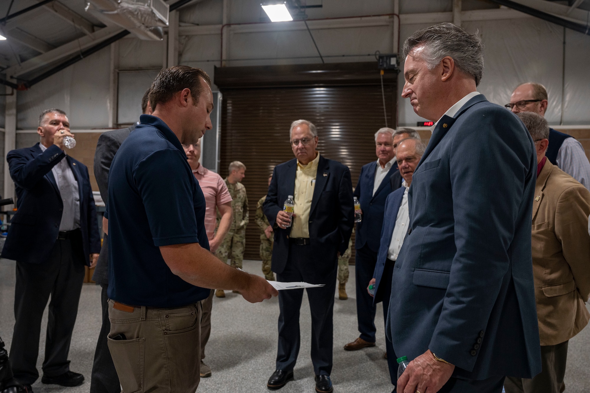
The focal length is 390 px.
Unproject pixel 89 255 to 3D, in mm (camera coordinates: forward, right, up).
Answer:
(2730, -1447, -414)

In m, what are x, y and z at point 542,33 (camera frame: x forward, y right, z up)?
(6.75, 4.30, 2.83)

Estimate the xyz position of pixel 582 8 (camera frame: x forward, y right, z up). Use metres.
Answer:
(6.41, 4.76, 3.11)

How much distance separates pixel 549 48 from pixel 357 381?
688 cm

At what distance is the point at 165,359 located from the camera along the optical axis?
47.9 inches

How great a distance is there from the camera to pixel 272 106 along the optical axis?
7582mm

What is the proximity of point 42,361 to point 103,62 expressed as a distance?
729 centimetres

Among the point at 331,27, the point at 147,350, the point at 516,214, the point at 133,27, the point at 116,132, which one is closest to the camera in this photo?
the point at 516,214

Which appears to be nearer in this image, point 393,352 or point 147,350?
point 147,350

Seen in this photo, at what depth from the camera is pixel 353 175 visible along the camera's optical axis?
7.35 m

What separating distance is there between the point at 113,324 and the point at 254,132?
6.61m

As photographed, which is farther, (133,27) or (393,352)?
(133,27)

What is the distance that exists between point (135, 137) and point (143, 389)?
79 cm

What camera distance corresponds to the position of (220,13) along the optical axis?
25.9 feet

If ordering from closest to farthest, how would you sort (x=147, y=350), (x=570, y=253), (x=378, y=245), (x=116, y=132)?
1. (x=147, y=350)
2. (x=570, y=253)
3. (x=116, y=132)
4. (x=378, y=245)

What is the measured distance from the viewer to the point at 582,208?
63.7 inches

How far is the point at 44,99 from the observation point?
866 cm

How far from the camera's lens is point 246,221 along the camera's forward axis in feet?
17.8

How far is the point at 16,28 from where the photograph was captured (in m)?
7.46

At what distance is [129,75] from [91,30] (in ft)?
4.41

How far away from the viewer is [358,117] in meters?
7.27

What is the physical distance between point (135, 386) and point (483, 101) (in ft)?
4.40
